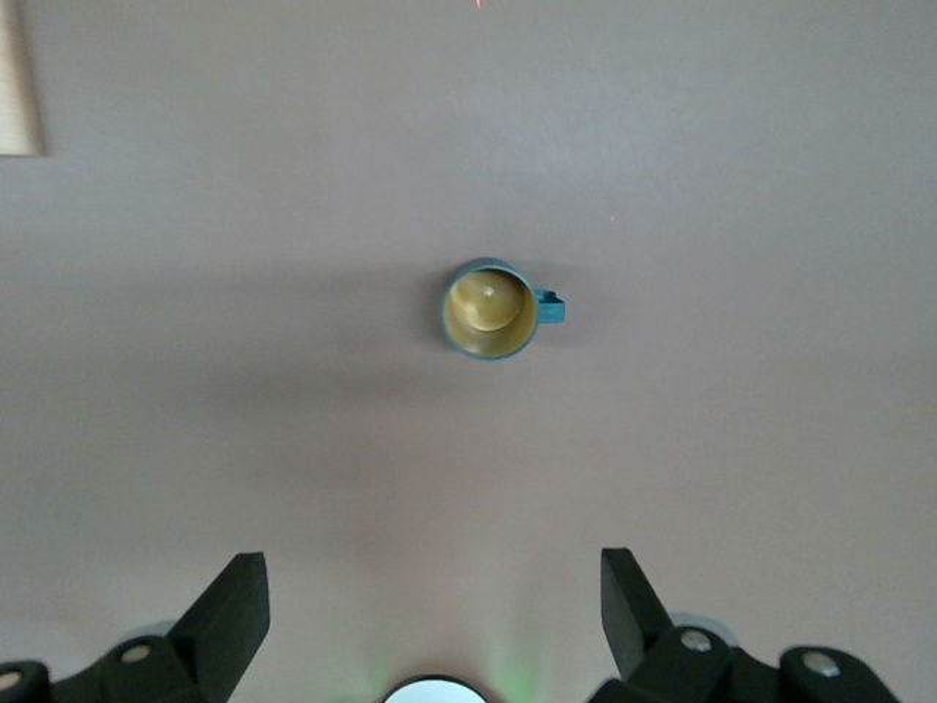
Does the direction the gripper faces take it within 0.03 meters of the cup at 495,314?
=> no
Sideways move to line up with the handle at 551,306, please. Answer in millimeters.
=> right: 83 millimeters
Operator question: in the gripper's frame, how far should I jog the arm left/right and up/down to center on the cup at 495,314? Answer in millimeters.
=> right: 38 millimeters and up: 52 millimeters
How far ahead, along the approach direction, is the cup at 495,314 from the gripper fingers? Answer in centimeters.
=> 41.5 centimeters
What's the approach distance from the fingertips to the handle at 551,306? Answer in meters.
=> 0.343 meters
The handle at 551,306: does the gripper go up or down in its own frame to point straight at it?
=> up
